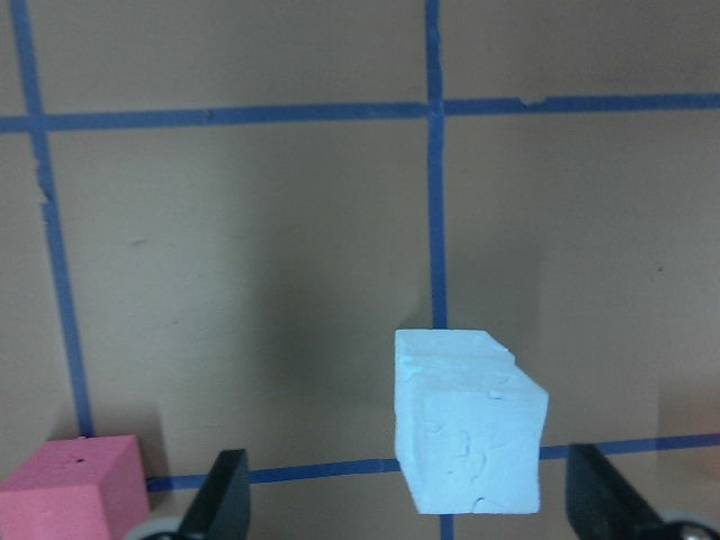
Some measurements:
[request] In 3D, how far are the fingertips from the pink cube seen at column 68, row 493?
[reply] The distance from the fingertips to the pink cube seen at column 68, row 493 is 23 cm.
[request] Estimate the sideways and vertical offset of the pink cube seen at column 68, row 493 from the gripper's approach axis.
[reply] The sideways and vertical offset from the gripper's axis to the pink cube seen at column 68, row 493 is 18 cm to the left and 8 cm down.
